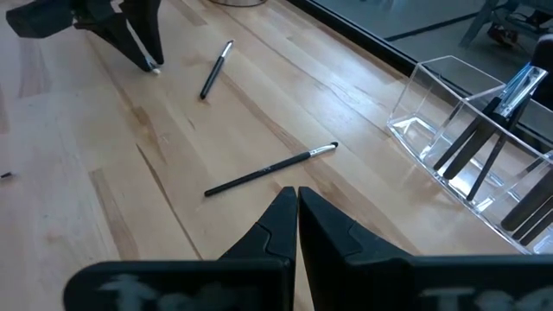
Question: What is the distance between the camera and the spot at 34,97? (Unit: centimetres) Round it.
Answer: 28 cm

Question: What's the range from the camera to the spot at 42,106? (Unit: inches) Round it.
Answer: 11 in

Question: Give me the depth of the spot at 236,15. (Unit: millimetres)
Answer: 465 mm

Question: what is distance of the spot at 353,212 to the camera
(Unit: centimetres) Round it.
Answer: 24 cm

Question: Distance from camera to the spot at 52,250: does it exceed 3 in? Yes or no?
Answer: yes

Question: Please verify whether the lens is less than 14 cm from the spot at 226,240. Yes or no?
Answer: no

